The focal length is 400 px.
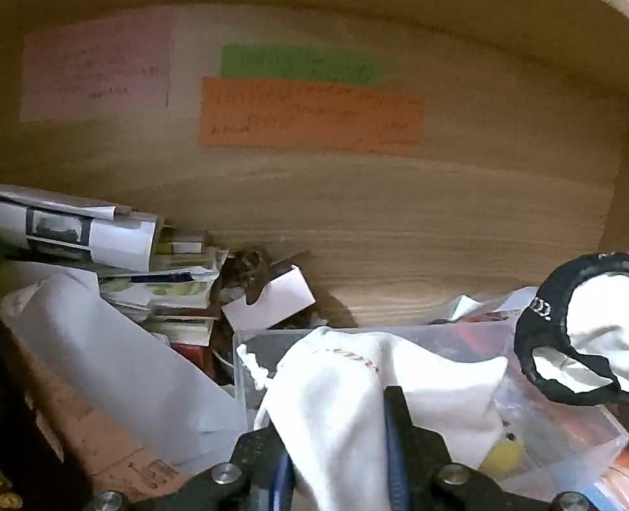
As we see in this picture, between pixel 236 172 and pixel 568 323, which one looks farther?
pixel 236 172

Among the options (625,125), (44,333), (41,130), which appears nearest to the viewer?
(44,333)

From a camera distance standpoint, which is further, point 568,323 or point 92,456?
point 92,456

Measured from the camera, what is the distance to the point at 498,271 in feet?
1.466

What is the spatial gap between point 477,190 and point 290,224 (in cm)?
20.4

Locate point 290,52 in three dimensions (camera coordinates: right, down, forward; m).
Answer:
(-0.023, -0.176, 0.308)

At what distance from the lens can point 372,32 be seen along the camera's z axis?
12.23 inches

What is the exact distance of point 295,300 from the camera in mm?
324

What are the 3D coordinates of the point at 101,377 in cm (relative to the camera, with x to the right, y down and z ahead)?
(-13.6, 7.3, 21.4)

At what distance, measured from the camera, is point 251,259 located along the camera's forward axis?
1.128ft

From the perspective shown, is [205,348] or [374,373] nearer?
[374,373]

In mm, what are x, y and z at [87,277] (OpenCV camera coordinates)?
(-140, 10, 214)

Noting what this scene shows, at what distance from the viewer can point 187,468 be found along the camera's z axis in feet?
0.775

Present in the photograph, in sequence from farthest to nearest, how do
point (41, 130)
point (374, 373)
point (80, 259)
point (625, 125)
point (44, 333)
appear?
point (625, 125)
point (41, 130)
point (80, 259)
point (44, 333)
point (374, 373)

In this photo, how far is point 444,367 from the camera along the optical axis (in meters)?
0.127

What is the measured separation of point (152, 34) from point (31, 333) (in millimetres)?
250

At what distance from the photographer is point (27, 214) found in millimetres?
191

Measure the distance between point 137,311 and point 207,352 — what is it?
0.076m

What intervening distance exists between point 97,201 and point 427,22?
292mm

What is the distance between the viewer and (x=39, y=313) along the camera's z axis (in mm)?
187

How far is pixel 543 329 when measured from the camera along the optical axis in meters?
0.168

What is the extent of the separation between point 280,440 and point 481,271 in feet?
1.352

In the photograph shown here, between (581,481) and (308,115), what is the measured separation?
1.233 ft
